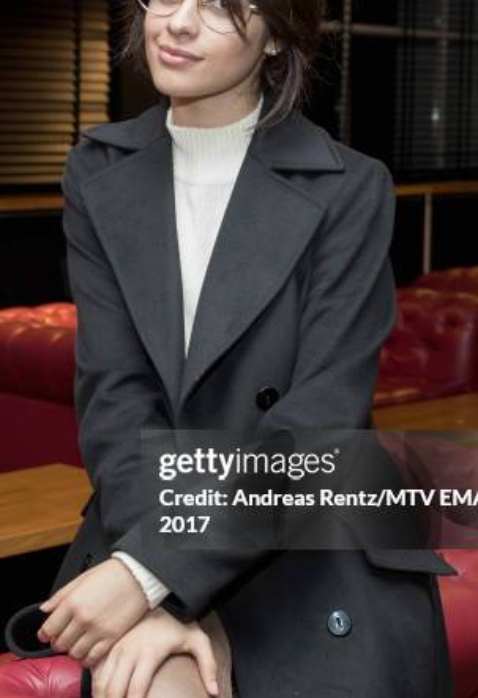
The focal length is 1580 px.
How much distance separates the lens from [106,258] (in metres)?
1.83

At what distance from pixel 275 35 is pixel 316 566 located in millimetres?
613

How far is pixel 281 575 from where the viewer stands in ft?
5.65

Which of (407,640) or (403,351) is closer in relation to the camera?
(407,640)

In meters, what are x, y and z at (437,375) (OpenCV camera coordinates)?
(0.78, 0.10, 6.21)

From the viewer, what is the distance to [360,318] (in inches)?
69.2

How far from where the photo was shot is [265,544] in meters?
1.66

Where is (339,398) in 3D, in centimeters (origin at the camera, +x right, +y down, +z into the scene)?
(11, 5, 172)

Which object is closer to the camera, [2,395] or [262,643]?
[262,643]

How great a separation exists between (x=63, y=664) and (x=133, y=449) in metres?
0.28

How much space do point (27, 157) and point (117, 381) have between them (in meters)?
7.18

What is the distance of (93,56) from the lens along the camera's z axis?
9049 mm

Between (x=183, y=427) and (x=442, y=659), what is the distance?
1.28ft

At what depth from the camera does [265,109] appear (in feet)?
6.24

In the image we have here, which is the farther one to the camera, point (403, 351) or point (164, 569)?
point (403, 351)

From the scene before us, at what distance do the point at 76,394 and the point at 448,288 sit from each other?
5.41 m

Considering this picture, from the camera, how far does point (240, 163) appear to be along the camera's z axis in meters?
1.88

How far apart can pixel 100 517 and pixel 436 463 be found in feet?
4.12

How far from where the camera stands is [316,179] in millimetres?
1831

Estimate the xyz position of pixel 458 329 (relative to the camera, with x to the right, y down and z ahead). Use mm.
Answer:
(854, -77, 6164)

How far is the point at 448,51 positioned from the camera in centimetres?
1124
